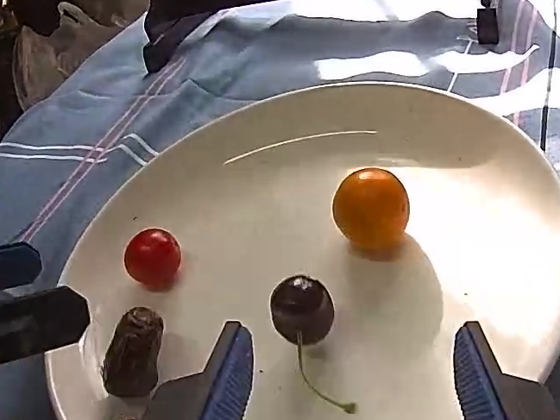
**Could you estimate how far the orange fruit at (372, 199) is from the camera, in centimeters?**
24.1 centimeters.

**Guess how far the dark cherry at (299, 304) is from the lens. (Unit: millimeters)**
210 millimeters.

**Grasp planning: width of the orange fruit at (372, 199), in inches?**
1.4 inches.

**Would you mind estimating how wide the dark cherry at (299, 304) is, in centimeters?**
2.5 centimeters.

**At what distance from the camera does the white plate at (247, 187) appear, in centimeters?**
31.7 centimeters.

